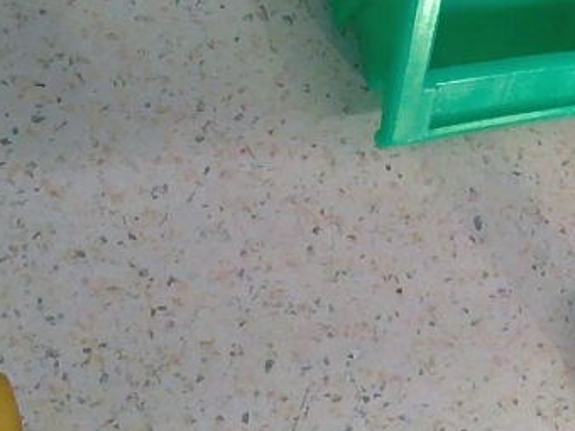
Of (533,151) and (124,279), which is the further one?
(533,151)

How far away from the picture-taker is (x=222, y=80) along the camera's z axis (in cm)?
23.4

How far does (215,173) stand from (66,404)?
0.088 m

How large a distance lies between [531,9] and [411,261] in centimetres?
11.5

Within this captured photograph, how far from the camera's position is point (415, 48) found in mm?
186

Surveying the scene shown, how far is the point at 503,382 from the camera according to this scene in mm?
248

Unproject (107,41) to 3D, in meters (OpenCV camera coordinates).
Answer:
(-0.062, -0.060, 0.226)

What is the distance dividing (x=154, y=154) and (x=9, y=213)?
0.050m

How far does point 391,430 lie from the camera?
0.238 meters

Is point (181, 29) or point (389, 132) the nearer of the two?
point (389, 132)

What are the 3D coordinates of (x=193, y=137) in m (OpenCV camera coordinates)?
(-0.032, -0.027, 0.231)

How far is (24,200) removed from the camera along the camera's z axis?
21.8 cm

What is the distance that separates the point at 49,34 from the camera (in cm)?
22.3

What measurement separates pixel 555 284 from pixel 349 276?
0.085 meters

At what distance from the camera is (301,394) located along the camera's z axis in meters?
0.232

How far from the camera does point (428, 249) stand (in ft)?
0.807

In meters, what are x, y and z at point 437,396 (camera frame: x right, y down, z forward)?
(0.055, 0.066, 0.243)

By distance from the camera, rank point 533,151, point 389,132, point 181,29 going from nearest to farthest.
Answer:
point 389,132, point 181,29, point 533,151

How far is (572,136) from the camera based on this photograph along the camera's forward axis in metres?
0.262

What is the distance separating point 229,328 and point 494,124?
115mm

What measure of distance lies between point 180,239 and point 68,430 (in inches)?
2.72

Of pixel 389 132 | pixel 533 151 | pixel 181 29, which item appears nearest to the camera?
pixel 389 132
